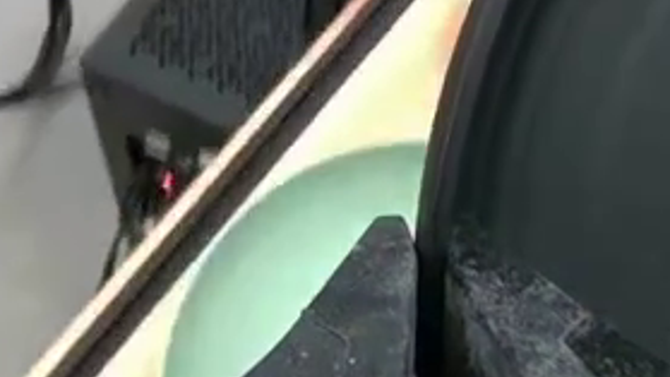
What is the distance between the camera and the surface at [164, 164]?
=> Approx. 81.9 cm
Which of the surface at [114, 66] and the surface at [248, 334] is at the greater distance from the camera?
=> The surface at [114, 66]
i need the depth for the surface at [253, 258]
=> Approx. 29.5 cm
